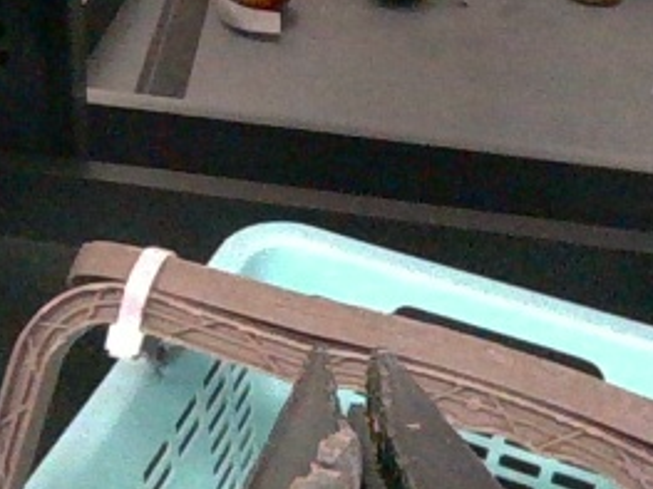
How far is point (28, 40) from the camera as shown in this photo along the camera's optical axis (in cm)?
74.2

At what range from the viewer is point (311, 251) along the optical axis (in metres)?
0.518

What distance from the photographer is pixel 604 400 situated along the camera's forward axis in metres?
0.282

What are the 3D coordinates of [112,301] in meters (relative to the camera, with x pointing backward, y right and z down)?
(-0.312, -0.068, 0.018)

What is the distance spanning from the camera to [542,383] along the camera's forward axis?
28.4 cm

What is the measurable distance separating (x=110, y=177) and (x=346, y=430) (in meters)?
0.720

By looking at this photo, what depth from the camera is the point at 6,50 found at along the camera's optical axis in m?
0.746

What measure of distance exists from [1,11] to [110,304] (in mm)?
491

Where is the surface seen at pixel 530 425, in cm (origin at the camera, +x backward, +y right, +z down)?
(-28.3, 5.6, 5.0)

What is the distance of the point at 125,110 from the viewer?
854 millimetres

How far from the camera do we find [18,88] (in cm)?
76.7

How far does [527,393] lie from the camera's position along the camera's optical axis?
0.282 metres

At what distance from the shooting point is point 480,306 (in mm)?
507

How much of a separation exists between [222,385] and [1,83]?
39.1 cm

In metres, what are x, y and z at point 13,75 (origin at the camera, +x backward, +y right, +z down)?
(-0.760, -0.247, -0.133)
